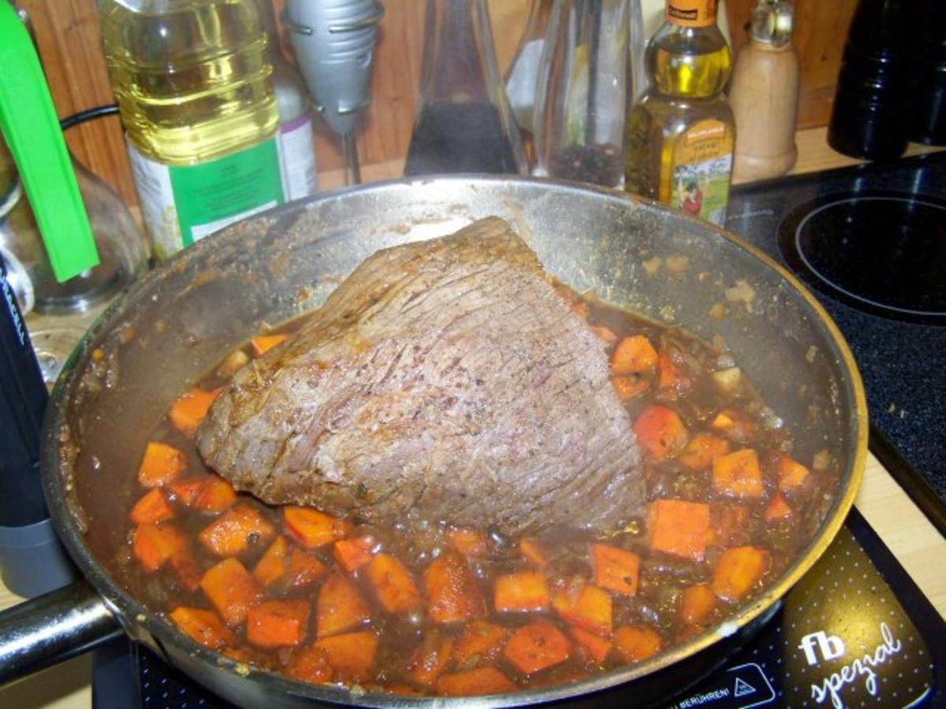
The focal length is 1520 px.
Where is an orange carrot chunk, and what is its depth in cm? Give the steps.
Position in the image: (474, 682)
Edge pixels: (437, 684), (511, 681)
Apparent span = sqrt((511 - 437)^2 + (684 - 681)^2) = 74 px
Actual span ≈ 2.8 cm
Depth = focal length * actual span / apparent span = 1520 * 2.8 / 74 = 57.5 cm
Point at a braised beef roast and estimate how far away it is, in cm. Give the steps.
Position in the image: (436, 399)
Edge pixels: (217, 399), (618, 399)
Apparent span = 618 - 217 = 401 px
Actual span ≈ 16.0 cm
Depth = focal length * actual span / apparent span = 1520 * 16.0 / 401 = 60.6 cm
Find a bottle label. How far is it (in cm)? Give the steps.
Position in the image: (203, 194)
Edge pixels: (141, 211), (279, 173)
Apparent span = sqrt((279 - 141)^2 + (211 - 173)^2) = 143 px
Actual span ≈ 7.0 cm
Depth = focal length * actual span / apparent span = 1520 * 7.0 / 143 = 74.4 cm
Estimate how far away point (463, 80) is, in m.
0.798
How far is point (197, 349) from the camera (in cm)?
71.1
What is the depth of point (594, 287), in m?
0.752
